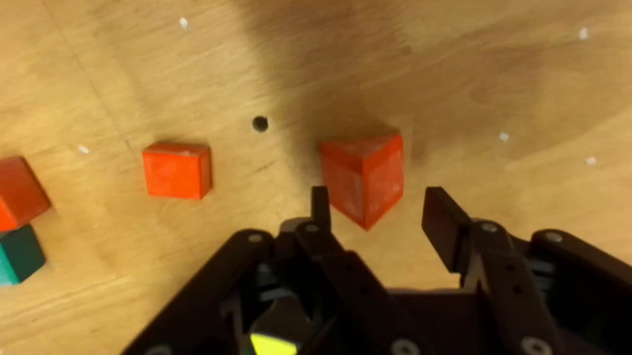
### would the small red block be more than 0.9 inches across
Yep

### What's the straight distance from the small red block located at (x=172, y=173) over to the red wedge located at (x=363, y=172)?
Close to 4 inches.

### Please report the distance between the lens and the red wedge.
It's about 7 inches away.

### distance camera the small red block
Looks like 8 inches.

